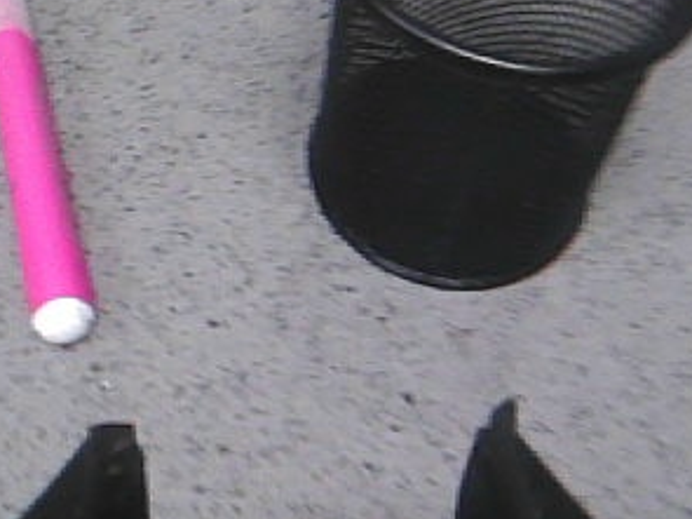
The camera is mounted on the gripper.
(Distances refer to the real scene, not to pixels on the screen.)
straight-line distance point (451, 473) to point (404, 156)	3 inches
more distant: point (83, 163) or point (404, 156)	point (83, 163)
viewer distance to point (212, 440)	11 inches
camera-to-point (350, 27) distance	10 inches
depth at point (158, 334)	12 inches
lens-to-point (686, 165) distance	14 inches
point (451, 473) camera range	11 inches
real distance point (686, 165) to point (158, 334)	6 inches
